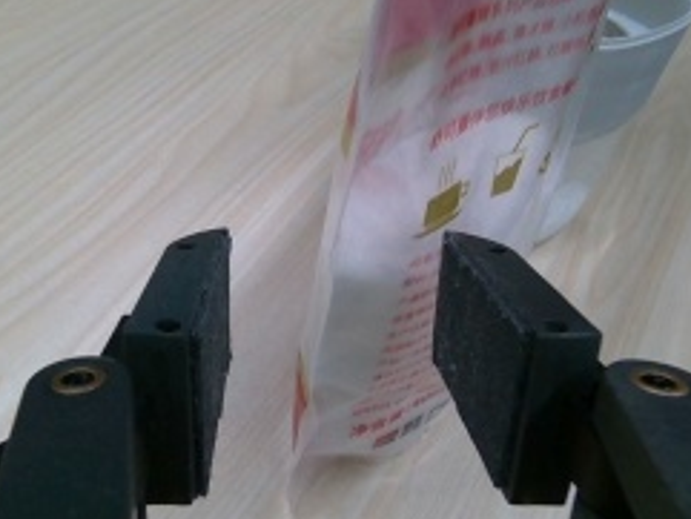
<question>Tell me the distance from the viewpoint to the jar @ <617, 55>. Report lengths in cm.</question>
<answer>around 20.6 cm</answer>
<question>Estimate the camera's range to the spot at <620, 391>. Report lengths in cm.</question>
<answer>around 7.1 cm</answer>
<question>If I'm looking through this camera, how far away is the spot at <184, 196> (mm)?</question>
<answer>around 280 mm</answer>
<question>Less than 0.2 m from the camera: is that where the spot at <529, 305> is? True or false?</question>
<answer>true</answer>
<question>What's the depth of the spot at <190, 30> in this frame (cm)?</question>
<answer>around 37.5 cm</answer>
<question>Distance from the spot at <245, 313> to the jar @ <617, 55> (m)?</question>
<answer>around 0.156 m</answer>
